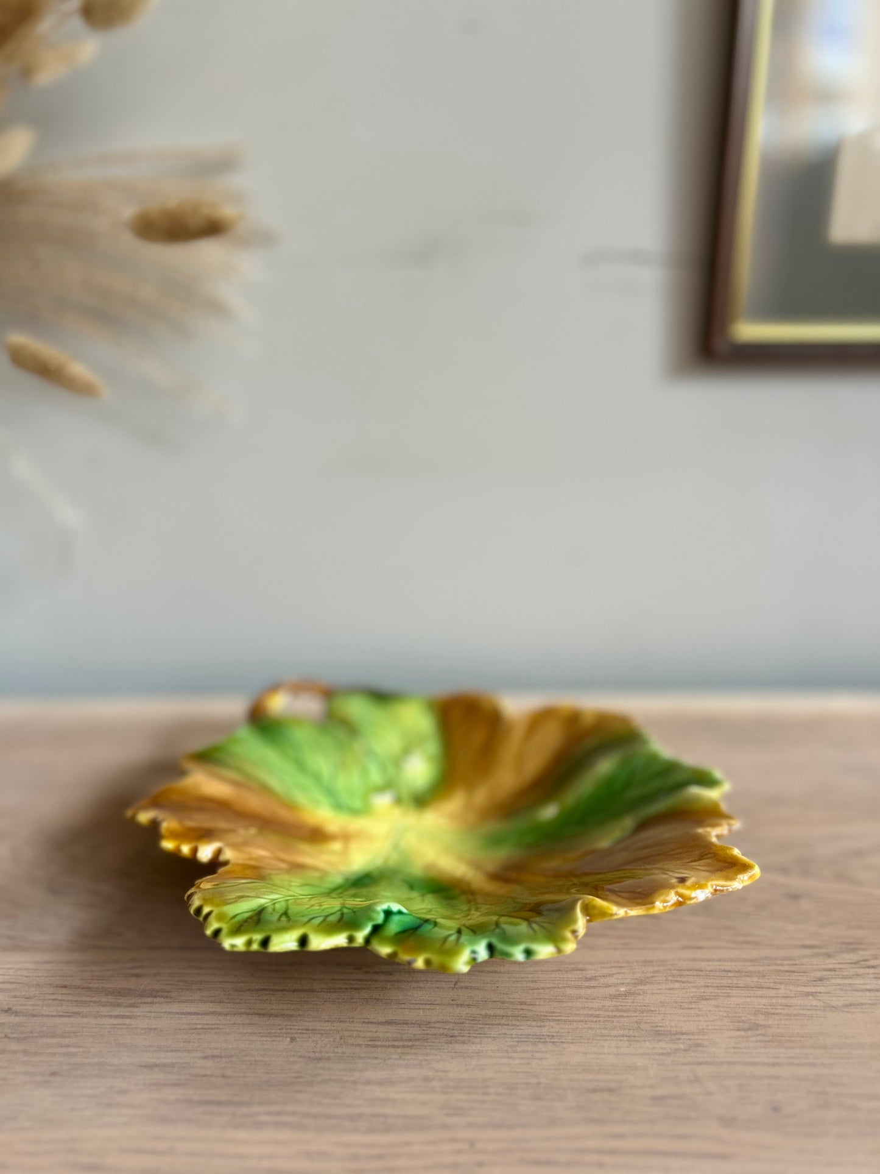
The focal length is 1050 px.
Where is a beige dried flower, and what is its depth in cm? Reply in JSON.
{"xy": [183, 221], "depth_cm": 38.6}
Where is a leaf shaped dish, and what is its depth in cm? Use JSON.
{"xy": [439, 828], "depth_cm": 39.1}
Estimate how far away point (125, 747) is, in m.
0.45
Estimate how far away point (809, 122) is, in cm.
41.9
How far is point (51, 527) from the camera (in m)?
0.49
